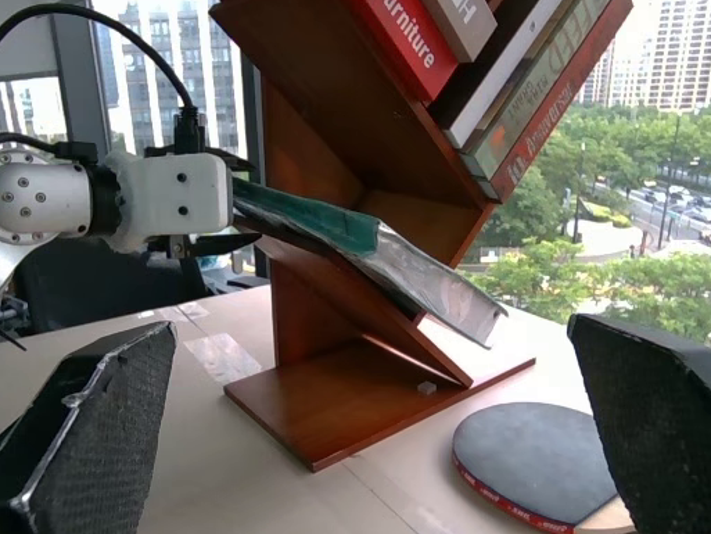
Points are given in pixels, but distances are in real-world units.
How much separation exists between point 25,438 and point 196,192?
11.02 inches

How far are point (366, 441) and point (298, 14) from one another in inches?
13.12

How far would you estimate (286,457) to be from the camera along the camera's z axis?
450 mm

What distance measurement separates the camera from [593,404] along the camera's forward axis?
0.095m

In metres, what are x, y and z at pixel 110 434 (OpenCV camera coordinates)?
(-0.033, 0.023, 0.071)

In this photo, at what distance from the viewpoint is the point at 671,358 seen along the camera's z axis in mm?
75

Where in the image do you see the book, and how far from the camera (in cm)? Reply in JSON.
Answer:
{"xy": [361, 242], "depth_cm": 34.3}

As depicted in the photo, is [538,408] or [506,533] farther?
[538,408]

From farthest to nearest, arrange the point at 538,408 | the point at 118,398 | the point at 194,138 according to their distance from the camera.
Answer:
the point at 538,408
the point at 194,138
the point at 118,398

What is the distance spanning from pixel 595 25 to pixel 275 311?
1.242 feet

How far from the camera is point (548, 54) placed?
429 millimetres

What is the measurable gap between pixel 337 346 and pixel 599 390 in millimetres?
545

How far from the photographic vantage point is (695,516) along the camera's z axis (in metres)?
0.070

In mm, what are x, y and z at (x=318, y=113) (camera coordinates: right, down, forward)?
(-33, -136, 483)

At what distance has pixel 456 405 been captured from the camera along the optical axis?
20.64 inches

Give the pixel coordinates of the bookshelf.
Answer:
(341, 361)

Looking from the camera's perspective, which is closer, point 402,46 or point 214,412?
point 402,46

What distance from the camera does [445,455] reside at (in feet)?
1.478

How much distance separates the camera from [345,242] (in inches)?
13.68
